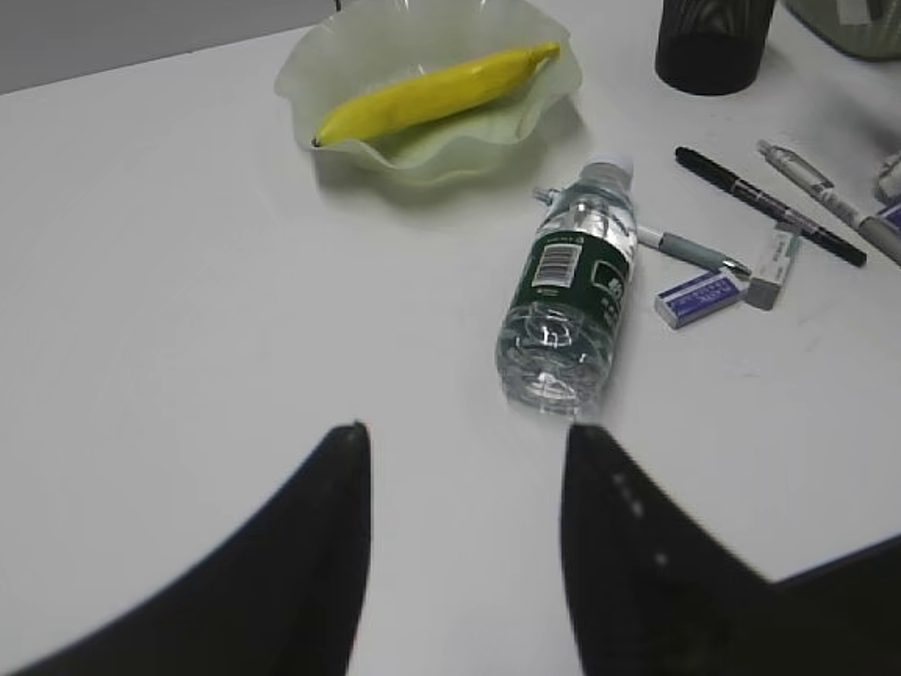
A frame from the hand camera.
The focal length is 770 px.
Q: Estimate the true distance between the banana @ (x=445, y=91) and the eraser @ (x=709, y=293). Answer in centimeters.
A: 23.8cm
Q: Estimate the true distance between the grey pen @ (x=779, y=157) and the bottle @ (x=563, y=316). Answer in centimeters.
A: 24.8cm
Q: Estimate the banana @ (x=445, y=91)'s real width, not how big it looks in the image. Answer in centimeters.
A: 3.2cm
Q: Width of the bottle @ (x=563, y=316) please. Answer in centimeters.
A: 5.5cm
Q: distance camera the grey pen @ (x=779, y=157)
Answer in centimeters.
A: 53.0cm
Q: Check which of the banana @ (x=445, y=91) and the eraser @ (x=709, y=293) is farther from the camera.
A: the banana
